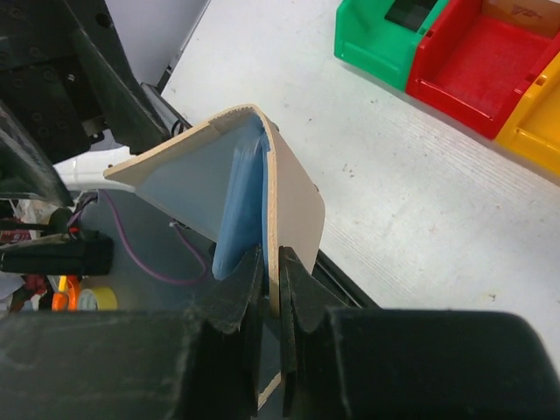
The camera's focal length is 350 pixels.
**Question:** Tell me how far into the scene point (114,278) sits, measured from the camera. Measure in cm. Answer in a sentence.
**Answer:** Measured from the camera, point (114,278) is 77.2 cm away.

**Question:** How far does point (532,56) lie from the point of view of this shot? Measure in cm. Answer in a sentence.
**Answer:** The scene depth at point (532,56) is 39.0 cm.

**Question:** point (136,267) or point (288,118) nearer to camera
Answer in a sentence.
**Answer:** For point (136,267) versus point (288,118), closer to the camera is point (288,118).

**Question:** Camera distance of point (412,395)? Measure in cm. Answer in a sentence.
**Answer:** Point (412,395) has a depth from the camera of 2.9 cm.

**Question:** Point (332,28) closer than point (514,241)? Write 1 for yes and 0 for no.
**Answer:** 0

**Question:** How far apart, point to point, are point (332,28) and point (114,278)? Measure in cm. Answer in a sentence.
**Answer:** Measured in 3D, the distance from point (332,28) to point (114,278) is 67.5 cm.

